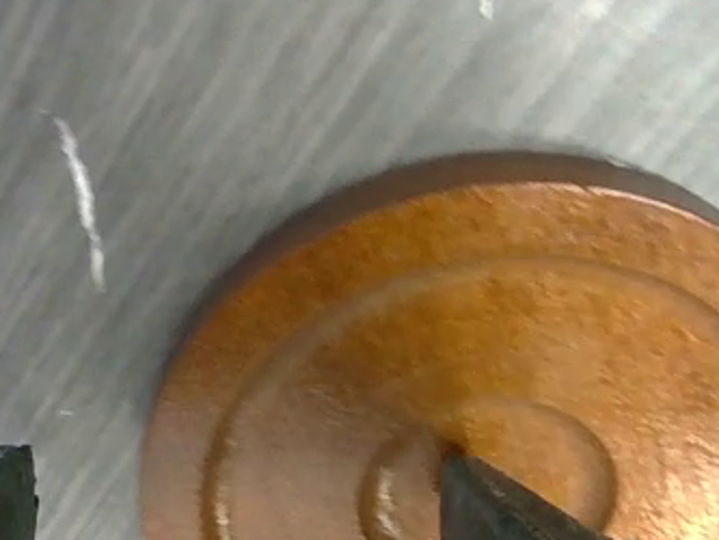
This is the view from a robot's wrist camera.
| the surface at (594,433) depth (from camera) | 14.5 cm. |
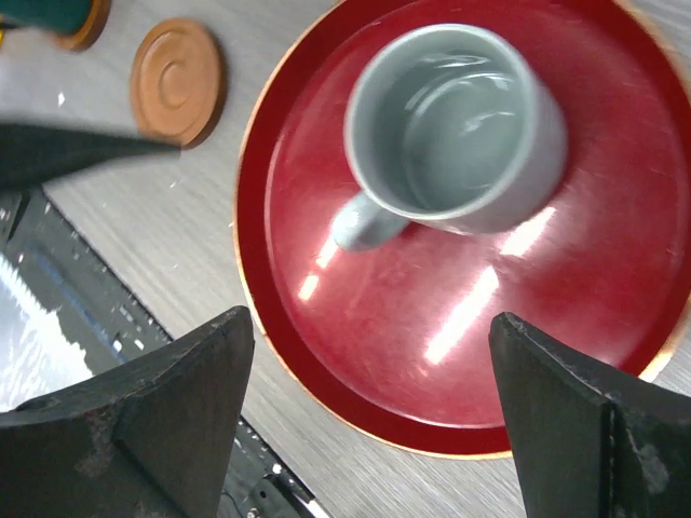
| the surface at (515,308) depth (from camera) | 28.1 cm. |
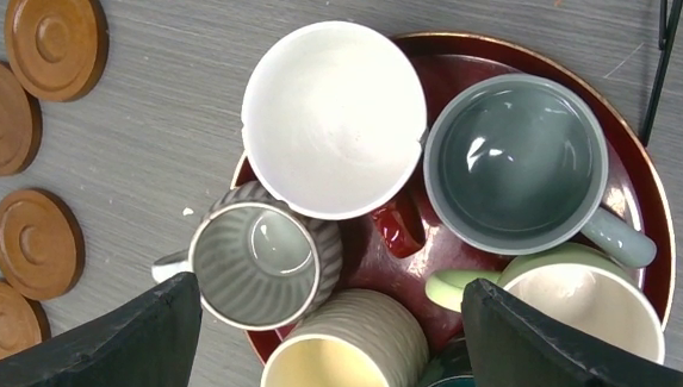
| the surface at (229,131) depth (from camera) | 41.5 cm. |
